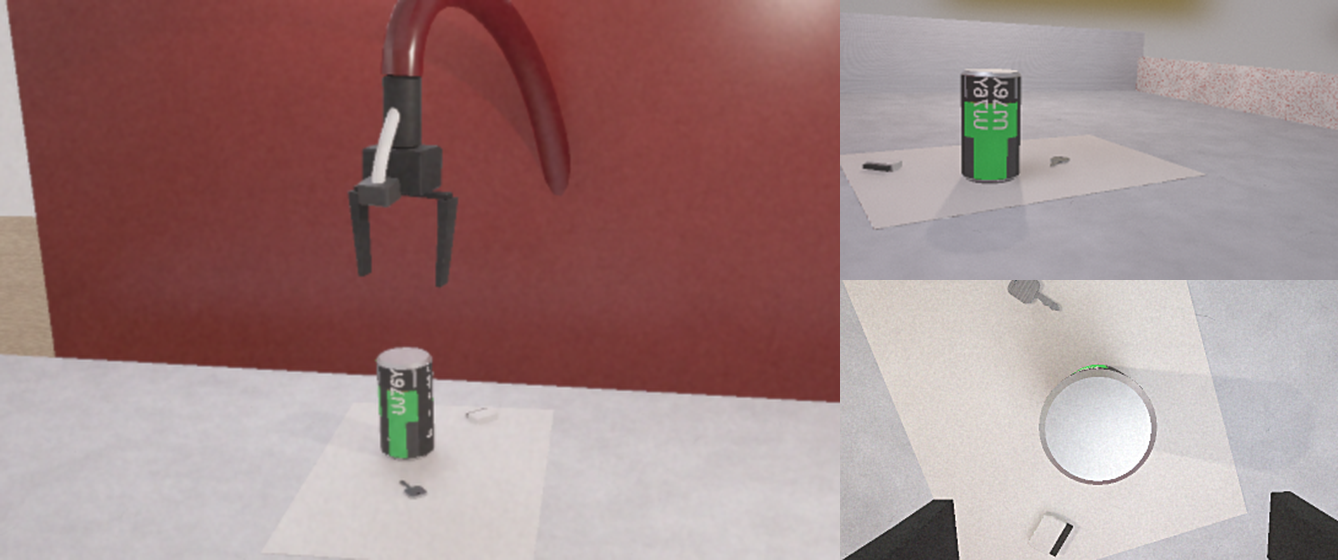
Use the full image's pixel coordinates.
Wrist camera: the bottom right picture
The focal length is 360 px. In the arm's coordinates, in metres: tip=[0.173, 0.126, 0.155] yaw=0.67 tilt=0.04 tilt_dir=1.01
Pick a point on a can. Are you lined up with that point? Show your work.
Can: at (1098, 425)
Going straight down, the gripper lands at: (1106, 451)
Gap right in the image ≈ -0.004 m
Gap up in the image ≈ 0.015 m
Image right, in the arm's axes = (cos(yaw), sin(yaw)) = (cos(0.67), sin(0.67)) = (0.784, 0.621)
Image up, in the arm's axes = (-sin(yaw), cos(yaw)) = (-0.621, 0.784)
Move = gap right × image right + gap up × image up = -0.004 × (0.784, 0.621) + 0.015 × (-0.621, 0.784) = (-0.012, 0.009) m
New position = tip + move = (0.173, 0.126) + (-0.012, 0.009) = (0.161, 0.135) m
Length of the move = √((-0.012)² + 0.009²) = 0.015 m
Lined up (within 0.02 m)? 0.015 < 0.02, so yes
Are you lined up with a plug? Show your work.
Plug: at (1050, 534)
Going straight down, the gripper lands at: (1106, 451)
Gap right in the image ≈ -0.050 m
Gap up in the image ≈ -0.107 m
Image right, in the arm's axes = (cos(yaw), sin(yaw)) = (cos(0.67), sin(0.67)) = (0.784, 0.621)
Image up, in the arm's axes = (-sin(yaw), cos(yaw)) = (-0.621, 0.784)
Move = gap right × image right + gap up × image up = -0.050 × (0.784, 0.621) + (-0.107) × (-0.621, 0.784) = (0.027, -0.115) m
New position = tip + move = (0.173, 0.126) + (0.027, -0.115) = (0.200, 0.011) m
Length of the move = √(0.027² + (-0.115)²) = 0.118 m
Lined up (within 0.02 m)? 0.118 ≥ 0.02, so no
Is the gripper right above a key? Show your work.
Key: at (1028, 290)
Going straight down, the gripper lands at: (1106, 451)
Gap right in the image ≈ -0.058 m
Gap up in the image ≈ 0.107 m
Image right, in the arm's axes = (cos(yaw), sin(yaw)) = (cos(0.67), sin(0.67)) = (0.784, 0.621)
Image up, in the arm's axes = (-sin(yaw), cos(yaw)) = (-0.621, 0.784)
Move = gap right × image right + gap up × image up = -0.058 × (0.784, 0.621) + 0.107 × (-0.621, 0.784) = (-0.112, 0.048) m
New position = tip + move = (0.173, 0.126) + (-0.112, 0.048) = (0.061, 0.174) m
Length of the move = √((-0.112)² + 0.048²) = 0.122 m
Lined up (within 0.02 m)? 0.122 ≥ 0.02, so no
